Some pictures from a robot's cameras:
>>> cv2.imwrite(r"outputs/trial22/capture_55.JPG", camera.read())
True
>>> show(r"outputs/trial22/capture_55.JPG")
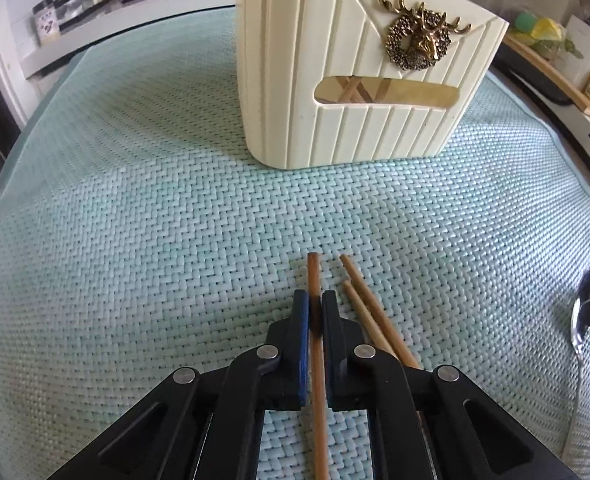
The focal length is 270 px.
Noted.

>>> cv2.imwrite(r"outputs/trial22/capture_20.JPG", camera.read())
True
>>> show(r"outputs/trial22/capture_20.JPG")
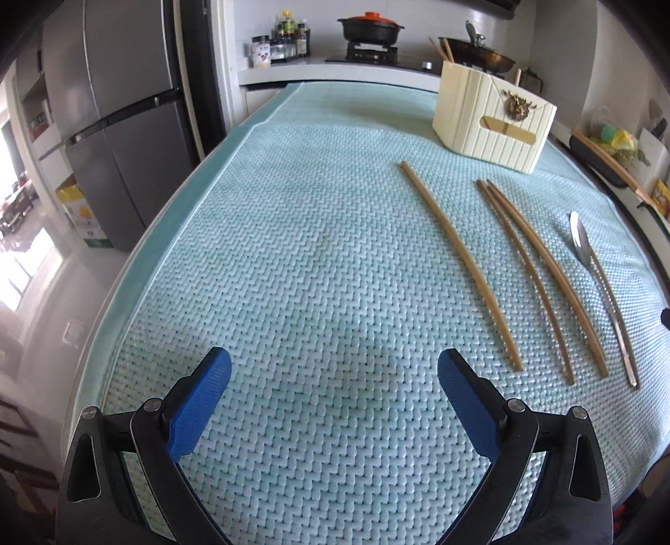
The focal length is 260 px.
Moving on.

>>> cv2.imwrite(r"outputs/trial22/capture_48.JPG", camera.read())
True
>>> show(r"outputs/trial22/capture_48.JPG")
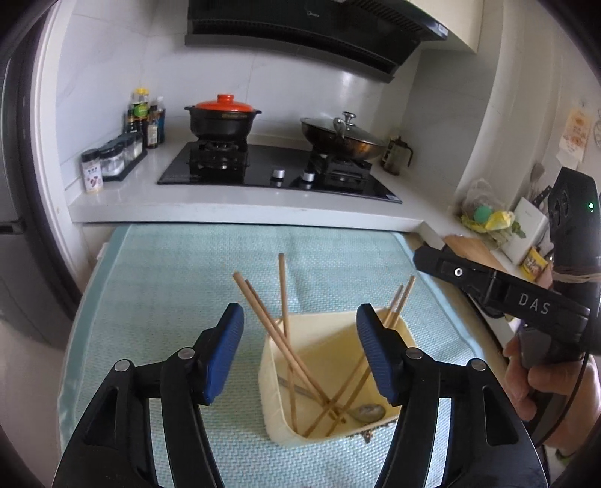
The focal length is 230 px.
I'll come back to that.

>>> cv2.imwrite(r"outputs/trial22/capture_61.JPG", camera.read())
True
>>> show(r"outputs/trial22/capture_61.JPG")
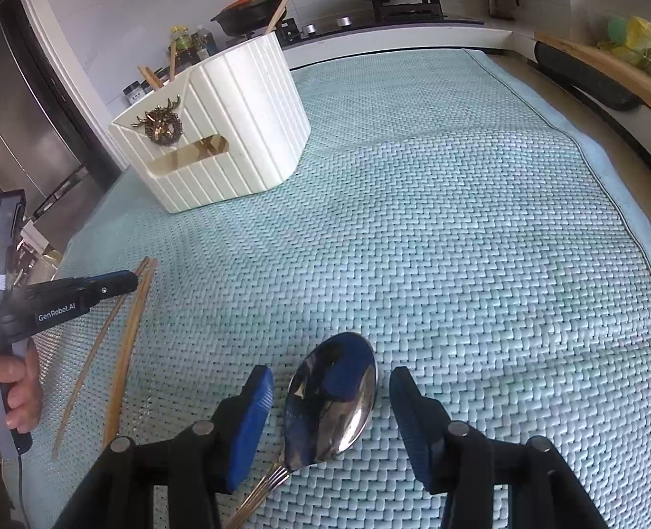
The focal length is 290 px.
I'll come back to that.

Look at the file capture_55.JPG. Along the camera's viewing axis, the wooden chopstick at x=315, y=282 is 13.3 cm out.
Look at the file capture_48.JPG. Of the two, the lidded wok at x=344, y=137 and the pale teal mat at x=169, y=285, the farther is the lidded wok.
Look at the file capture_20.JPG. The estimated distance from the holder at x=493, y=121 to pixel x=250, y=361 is 37.3 cm.
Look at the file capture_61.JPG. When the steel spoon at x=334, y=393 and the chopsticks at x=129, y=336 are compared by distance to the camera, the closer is the steel spoon.
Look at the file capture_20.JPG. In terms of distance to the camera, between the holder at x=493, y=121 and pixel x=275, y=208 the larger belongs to the holder at x=493, y=121.
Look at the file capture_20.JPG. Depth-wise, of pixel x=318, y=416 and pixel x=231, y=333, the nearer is pixel x=318, y=416.
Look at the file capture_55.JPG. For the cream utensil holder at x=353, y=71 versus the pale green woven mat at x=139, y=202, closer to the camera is the cream utensil holder.
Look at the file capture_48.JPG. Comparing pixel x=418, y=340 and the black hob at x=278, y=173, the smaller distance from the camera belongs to pixel x=418, y=340.
